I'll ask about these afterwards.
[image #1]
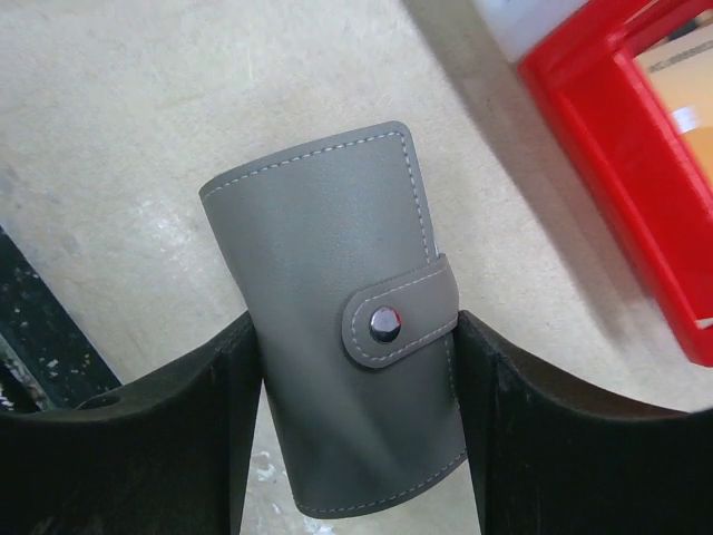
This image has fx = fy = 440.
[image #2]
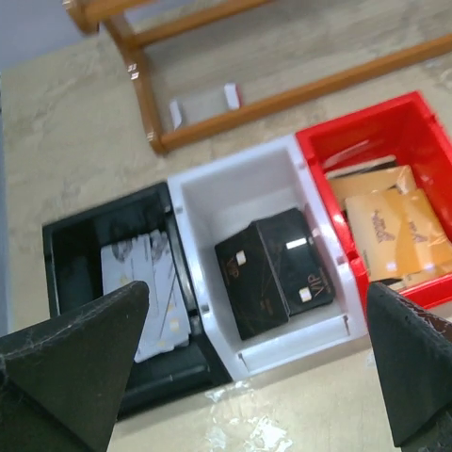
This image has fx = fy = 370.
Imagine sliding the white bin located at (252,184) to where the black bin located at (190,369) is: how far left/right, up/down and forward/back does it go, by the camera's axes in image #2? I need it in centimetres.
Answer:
left: 4.7; down: 16.1; back: 6.5
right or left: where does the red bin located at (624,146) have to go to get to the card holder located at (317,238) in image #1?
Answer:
left
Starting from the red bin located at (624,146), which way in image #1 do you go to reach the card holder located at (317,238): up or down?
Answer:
down
